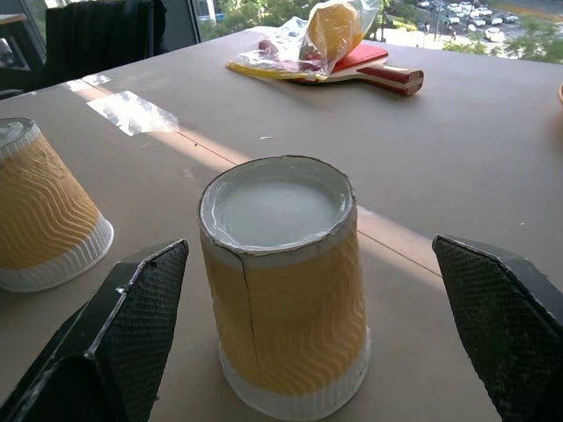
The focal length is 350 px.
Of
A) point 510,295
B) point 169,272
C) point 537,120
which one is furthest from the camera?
point 537,120

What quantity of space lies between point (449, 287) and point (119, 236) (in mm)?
211

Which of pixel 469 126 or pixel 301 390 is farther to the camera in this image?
pixel 469 126

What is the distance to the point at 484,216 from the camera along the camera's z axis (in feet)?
0.723

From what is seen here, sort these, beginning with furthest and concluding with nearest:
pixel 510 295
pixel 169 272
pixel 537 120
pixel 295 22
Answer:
pixel 295 22
pixel 537 120
pixel 169 272
pixel 510 295

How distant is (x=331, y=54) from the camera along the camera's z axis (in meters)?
0.409

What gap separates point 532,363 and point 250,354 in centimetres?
8.7

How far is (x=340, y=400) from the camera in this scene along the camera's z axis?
136 millimetres

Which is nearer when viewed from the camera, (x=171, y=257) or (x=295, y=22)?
(x=171, y=257)

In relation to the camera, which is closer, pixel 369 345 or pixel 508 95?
pixel 369 345

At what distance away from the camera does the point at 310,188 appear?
0.397ft

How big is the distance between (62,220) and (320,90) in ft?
1.059

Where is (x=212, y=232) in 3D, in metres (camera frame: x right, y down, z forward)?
(-0.019, 0.006, 0.107)

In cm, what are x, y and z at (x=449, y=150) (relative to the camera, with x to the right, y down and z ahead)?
(14.3, -5.0, 28.7)

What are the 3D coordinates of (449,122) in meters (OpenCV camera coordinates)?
(0.162, -0.084, 0.326)

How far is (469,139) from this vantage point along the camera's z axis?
299 mm

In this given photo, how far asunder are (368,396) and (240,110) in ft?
1.067

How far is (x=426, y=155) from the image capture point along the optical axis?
283 mm

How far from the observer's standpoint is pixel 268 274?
102 mm

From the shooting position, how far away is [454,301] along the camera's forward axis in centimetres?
9.2

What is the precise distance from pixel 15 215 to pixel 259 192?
0.462 feet

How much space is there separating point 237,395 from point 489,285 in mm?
110

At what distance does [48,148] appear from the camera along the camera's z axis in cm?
19.4
